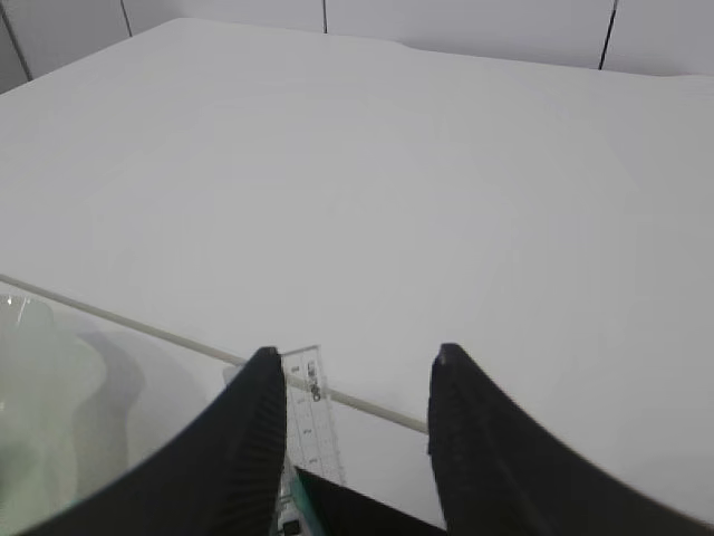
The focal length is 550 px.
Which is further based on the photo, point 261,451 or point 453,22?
point 453,22

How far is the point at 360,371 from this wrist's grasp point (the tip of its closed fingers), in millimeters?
226

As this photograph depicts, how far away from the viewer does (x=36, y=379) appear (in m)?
0.311

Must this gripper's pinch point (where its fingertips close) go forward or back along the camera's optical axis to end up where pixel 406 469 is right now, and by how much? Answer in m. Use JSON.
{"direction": "forward", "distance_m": 0.168}

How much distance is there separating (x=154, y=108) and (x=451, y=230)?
0.417 m

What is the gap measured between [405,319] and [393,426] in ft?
0.274

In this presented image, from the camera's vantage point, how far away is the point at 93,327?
37.9cm

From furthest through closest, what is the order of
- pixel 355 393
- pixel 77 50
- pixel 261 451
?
pixel 77 50, pixel 355 393, pixel 261 451

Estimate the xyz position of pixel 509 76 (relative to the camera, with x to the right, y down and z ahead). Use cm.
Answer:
(19.2, -21.8, 70.6)

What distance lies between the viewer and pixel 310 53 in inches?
31.58

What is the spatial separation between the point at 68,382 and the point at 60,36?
3.578 ft

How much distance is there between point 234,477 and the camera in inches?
3.00

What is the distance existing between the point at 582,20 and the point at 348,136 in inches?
14.16

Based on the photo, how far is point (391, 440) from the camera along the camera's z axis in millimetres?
303

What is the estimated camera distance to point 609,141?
0.562 metres

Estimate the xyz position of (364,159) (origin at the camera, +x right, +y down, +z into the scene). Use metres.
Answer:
(0.005, -0.088, 0.550)

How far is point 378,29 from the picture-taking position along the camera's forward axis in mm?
829

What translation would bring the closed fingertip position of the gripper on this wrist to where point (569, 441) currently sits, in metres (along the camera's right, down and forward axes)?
(0.115, 0.080, 0.178)

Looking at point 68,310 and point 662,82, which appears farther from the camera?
point 662,82

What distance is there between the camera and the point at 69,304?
1.313ft

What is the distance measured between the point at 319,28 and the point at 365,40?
0.282 ft

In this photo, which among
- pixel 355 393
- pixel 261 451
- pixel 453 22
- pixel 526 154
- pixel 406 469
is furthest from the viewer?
pixel 453 22

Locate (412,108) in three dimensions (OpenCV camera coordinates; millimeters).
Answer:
(62, -161, 641)

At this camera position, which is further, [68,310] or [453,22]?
[453,22]

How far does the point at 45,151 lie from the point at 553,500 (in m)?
0.648

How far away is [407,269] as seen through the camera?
415 millimetres

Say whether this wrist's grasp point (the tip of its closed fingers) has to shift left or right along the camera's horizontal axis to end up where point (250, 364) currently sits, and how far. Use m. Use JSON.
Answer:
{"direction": "left", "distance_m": 0.020}
